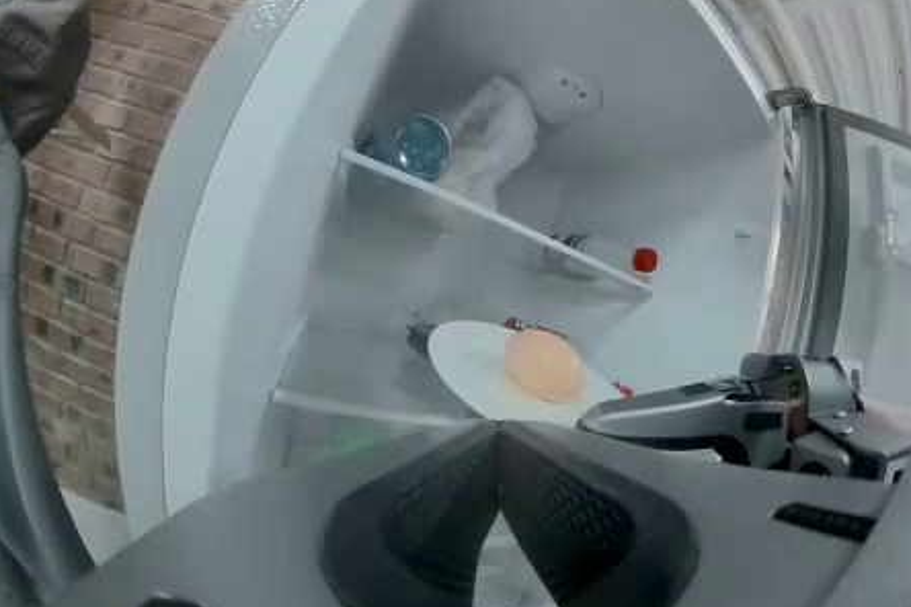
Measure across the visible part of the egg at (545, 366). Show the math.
Actual size: about 4.9 cm
Endpoints: (503, 366), (581, 366)
Size in pixels = 581 - 503 = 78 px
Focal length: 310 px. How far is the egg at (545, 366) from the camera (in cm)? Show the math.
Depth = focal length * actual size / size in pixels = 310 * 4.9 / 78 = 19.5 cm
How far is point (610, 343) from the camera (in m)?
0.446
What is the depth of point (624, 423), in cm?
14.3
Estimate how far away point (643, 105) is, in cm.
35.0
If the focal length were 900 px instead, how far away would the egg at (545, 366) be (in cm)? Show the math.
Depth = focal length * actual size / size in pixels = 900 * 4.9 / 78 = 56.5 cm
